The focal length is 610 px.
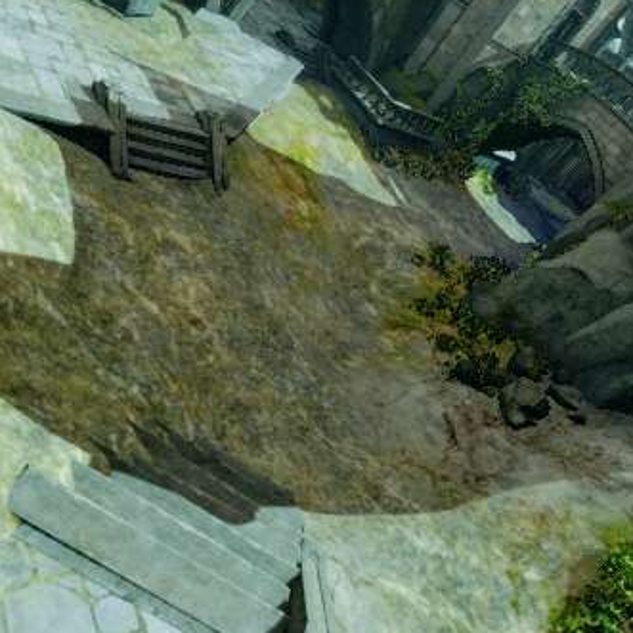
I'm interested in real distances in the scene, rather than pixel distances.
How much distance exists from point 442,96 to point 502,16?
4056 millimetres

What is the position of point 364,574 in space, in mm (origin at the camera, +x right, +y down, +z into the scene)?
(732, 4174, 10001)

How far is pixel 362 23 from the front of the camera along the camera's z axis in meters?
27.7

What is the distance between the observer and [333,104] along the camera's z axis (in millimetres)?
27218

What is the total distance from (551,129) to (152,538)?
100 feet

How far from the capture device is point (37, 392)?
26.2 ft

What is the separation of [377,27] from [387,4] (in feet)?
3.24

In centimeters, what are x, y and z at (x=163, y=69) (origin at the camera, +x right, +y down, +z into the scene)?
(-450, -716, 1745)

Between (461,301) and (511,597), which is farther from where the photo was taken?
(461,301)

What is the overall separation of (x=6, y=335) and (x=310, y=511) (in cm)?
565

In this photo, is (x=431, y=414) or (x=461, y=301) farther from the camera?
(x=461, y=301)

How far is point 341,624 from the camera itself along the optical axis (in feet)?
29.3

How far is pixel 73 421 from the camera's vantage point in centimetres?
814

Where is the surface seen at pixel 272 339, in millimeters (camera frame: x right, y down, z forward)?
(-1017, 502, 13425)

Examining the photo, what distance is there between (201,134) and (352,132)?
12.0 m

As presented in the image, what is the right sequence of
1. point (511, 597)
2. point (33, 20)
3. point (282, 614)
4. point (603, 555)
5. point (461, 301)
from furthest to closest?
point (461, 301)
point (33, 20)
point (603, 555)
point (511, 597)
point (282, 614)

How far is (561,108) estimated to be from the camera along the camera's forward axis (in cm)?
2950

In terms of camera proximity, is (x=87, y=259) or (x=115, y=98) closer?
(x=87, y=259)

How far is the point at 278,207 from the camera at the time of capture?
17.5m

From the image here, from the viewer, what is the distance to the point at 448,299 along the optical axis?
19443 mm

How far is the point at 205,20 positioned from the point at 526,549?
2072cm

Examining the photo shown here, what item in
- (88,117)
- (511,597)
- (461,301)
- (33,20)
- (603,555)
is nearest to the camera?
(511,597)

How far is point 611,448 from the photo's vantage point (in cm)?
1413
